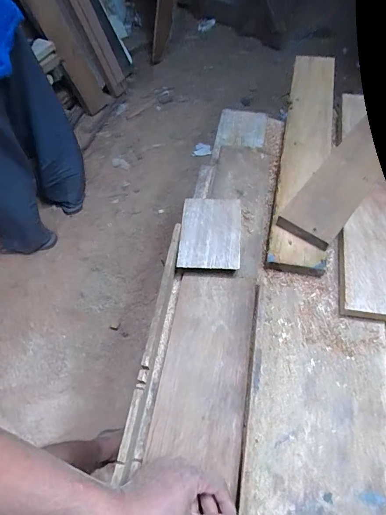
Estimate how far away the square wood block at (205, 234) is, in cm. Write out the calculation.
Endpoints: (207, 198), (207, 269)
Actual span ~ 12.6 cm
Apparent span = 269 - 198 = 71 px
Focal length ~ 350 px
Distance from the camera = focal length * actual span / apparent span = 350 * 12.6 / 71 = 62.1 cm
